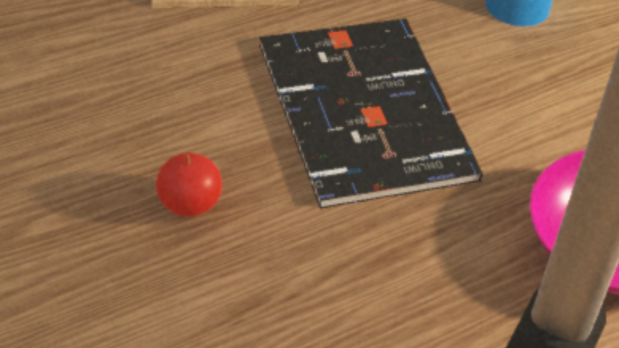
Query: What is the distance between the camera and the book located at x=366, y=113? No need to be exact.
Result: ~132 cm.
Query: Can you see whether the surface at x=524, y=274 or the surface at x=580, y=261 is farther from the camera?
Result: The surface at x=524, y=274.
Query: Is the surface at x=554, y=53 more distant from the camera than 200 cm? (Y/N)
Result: N.
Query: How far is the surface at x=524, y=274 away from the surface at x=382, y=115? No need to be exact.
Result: ~23 cm.
